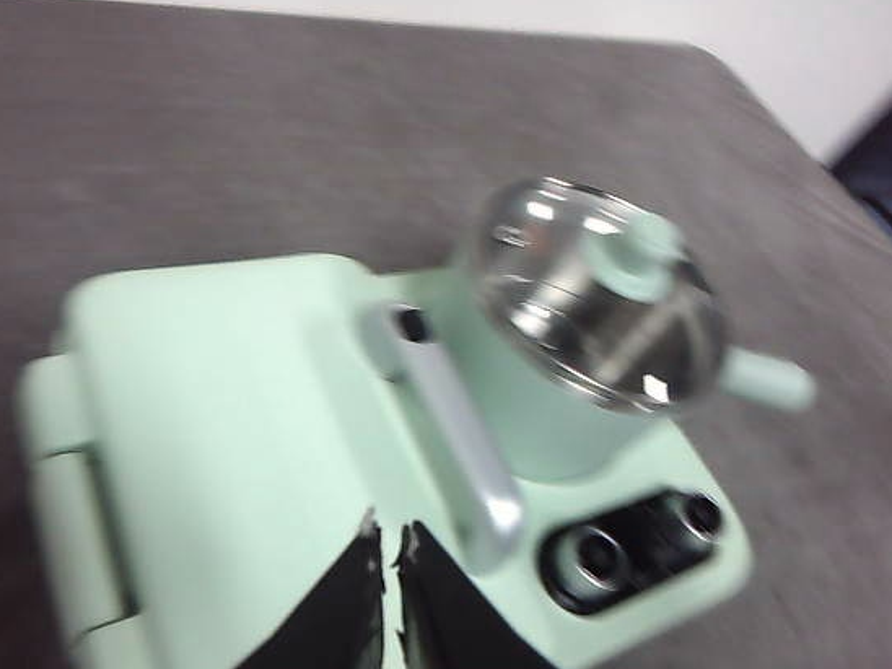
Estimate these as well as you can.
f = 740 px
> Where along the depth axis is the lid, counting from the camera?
approx. 40 cm
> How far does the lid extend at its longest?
approx. 14 cm
